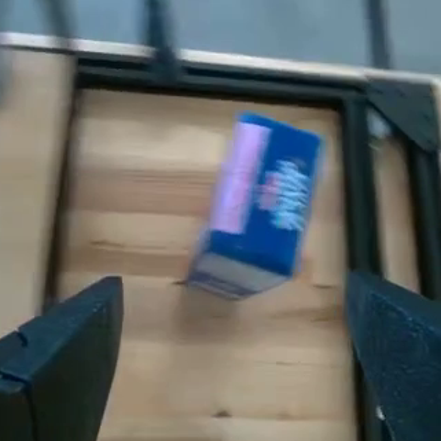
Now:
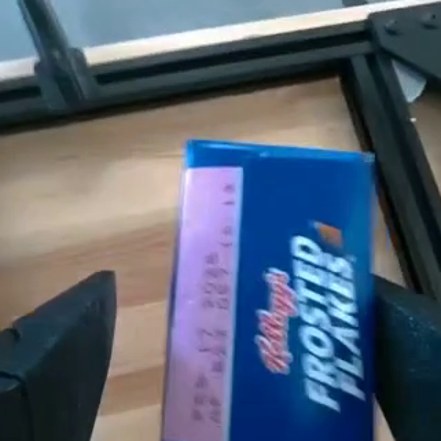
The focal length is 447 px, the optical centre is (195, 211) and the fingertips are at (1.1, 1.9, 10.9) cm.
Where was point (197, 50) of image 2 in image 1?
[251, 69]
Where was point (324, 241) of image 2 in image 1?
[300, 166]
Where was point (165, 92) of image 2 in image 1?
[226, 90]
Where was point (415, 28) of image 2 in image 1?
[390, 91]
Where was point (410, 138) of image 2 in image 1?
[372, 159]
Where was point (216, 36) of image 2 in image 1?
[263, 63]
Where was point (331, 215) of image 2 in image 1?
[305, 157]
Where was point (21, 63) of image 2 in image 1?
[145, 49]
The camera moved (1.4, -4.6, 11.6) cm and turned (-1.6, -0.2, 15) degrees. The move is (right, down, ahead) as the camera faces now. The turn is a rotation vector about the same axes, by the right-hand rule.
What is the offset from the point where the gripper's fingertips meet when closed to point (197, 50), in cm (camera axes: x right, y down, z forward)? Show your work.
Match in image 1: (251, 69)
Lens distortion: small, but the parallax is too slight for a reliable depth
Depth by eye ≈ 21.9 cm
Right of the camera = (x - centre x) × depth / focal length = (197 - 195) × 21.9 / 447 = 0.1 cm
Down from the camera = (y - centre y) × depth / focal length = (50 - 211) × 21.9 / 447 = -7.9 cm
Offset = (right, down, depth) - fingertips = (0.1, -7.9, 21.9) - (1.1, 1.9, 10.9) = (-1.0, -9.8, 11.0) cm
Would the fingertips close on that exact spot? no
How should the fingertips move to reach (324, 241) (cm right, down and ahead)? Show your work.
Match in image 1: (300, 166)
Lens distortion: small
With the camera's turn undone = (300, 166) rotated by (1.6, 0.2, -15) degrees = (285, 127)
Parallax in y = 127 - 241 = -114 px
Pixels from centre = 127 - 211 = -84 px
Depth = (focal length × move down - pixels from centre × move ahead) / parallax = (447 × (-4.6) - (-84) × 11.6) / (-114) = (-2056.2 - (-974.4)) / (-114) = -1081.8 / (-114) = 9.5 cm
Right of the camera = (x - centre x) × depth / focal length = (324 - 195) × 9.5 / 447 = 2.7 cm
Down from the camera = (y - centre y) × depth / focal length = (241 - 211) × 9.5 / 447 = 0.6 cm
Offset = (right, down, depth) - fingertips = (2.7, 0.6, 9.5) - (1.1, 1.9, 10.9) = (1.6, -1.3, -1.4) cm
Would the fingertips close on that exact spot? maybe
